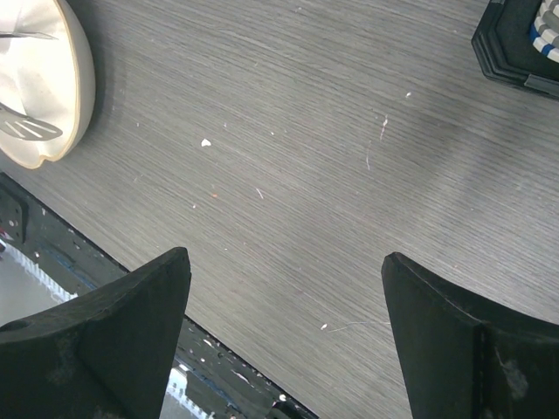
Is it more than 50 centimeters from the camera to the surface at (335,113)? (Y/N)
N
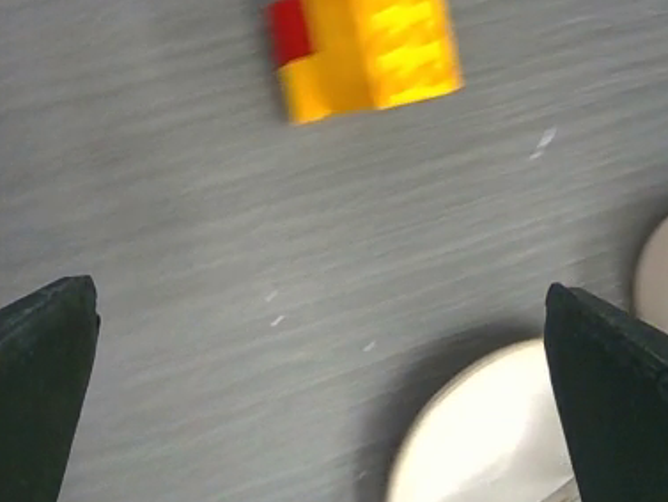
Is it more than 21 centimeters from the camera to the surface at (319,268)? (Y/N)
Y
